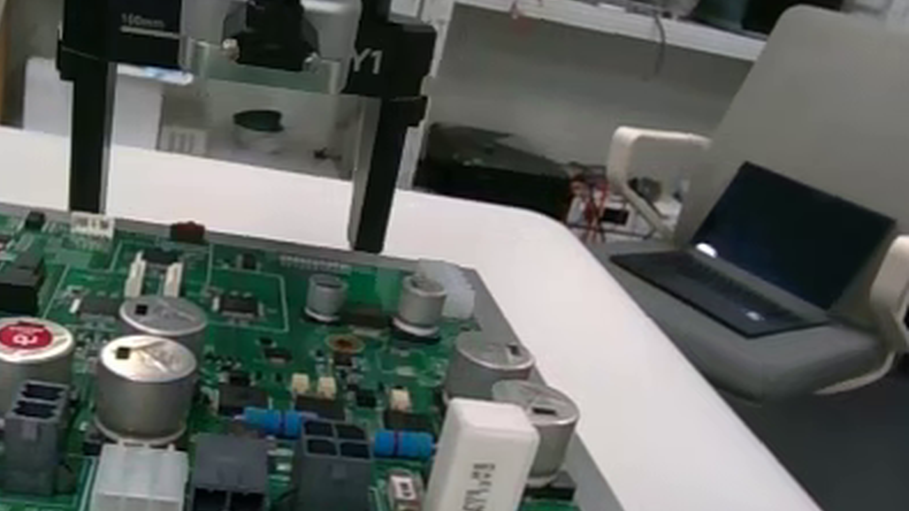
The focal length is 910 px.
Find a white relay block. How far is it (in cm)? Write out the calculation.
Pixel: (482, 468)
Opposite edges: (432, 466), (524, 488)
Span in pixels = sqrt((524 - 432)^2 + (488 - 466)^2) = 95 px
Physical span: about 1.6 cm
Distance = focal length * physical span / span in pixels = 910 * 1.6 / 95 = 15.3 cm
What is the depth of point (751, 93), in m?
1.706
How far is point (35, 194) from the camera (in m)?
0.697
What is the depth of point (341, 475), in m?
0.152
